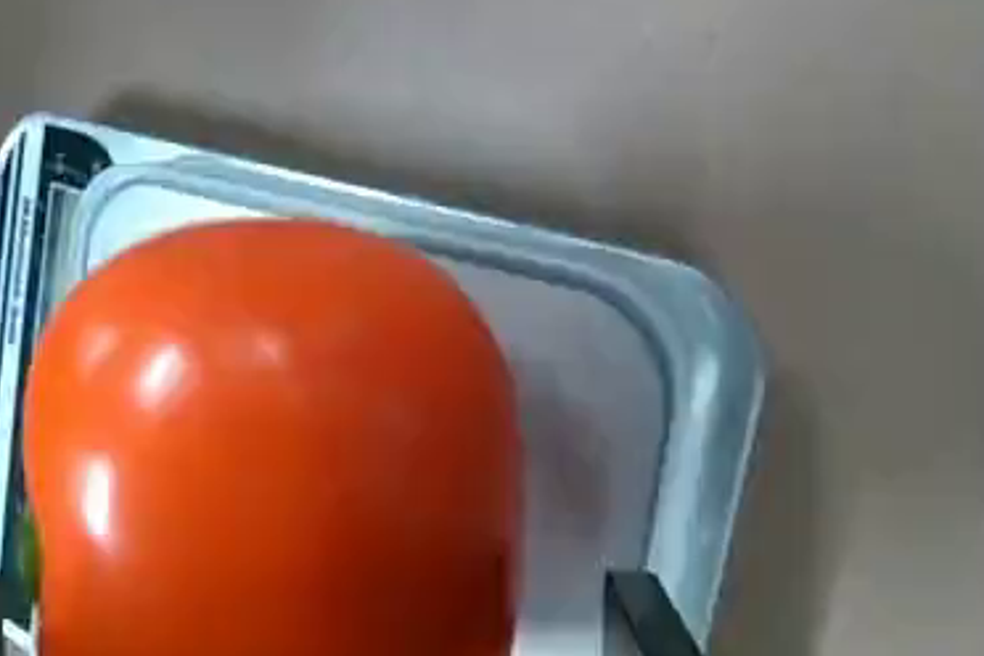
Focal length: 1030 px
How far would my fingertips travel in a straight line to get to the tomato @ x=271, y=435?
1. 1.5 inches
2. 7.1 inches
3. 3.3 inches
1
